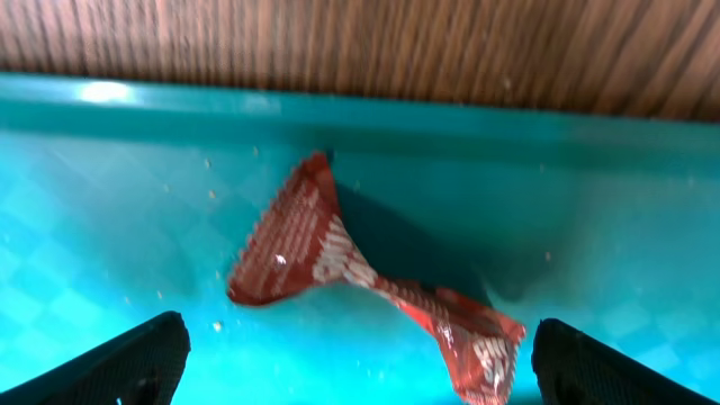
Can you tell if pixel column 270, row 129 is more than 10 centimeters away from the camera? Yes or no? No.
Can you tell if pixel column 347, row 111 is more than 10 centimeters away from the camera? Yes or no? No.
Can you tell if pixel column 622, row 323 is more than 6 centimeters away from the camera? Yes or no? Yes.
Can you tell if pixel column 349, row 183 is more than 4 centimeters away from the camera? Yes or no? Yes.
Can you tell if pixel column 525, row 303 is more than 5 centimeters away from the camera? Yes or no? Yes.
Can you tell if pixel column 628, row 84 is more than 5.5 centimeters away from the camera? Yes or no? Yes.
